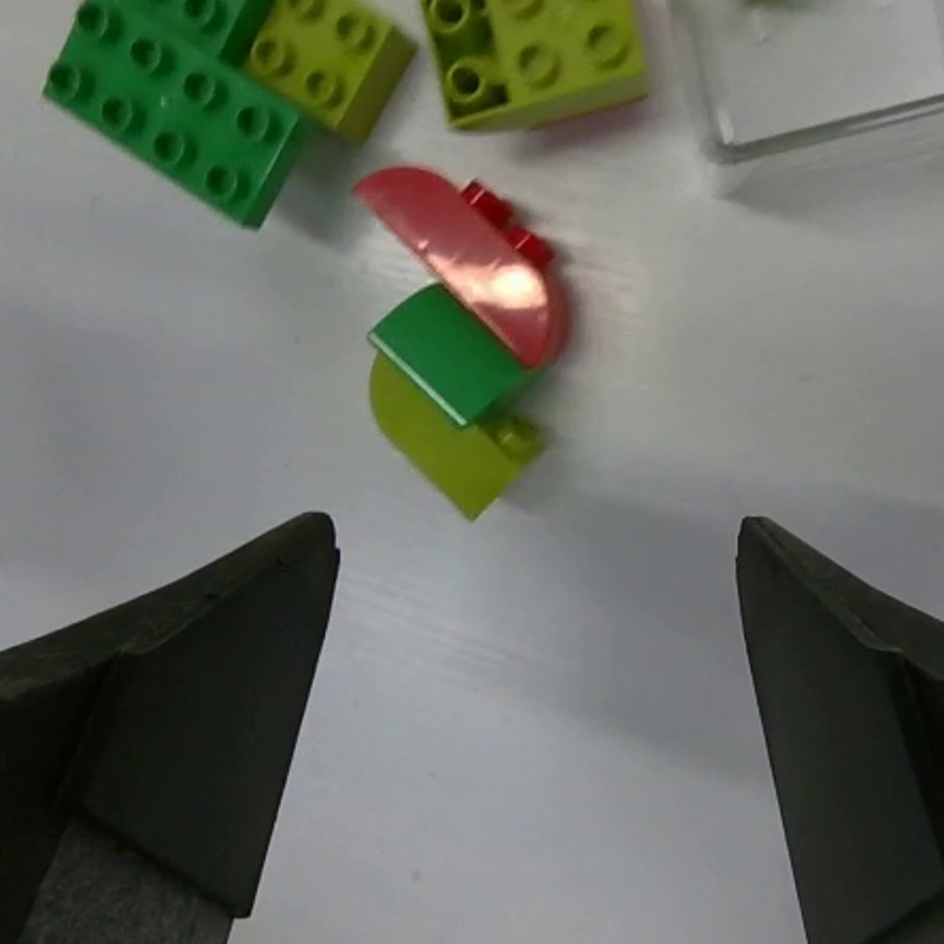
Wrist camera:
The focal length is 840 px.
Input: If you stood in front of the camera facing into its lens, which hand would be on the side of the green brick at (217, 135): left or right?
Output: right
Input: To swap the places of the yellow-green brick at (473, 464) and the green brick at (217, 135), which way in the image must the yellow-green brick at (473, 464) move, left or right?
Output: left
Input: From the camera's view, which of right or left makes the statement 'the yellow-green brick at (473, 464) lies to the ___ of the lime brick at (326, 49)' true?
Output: right
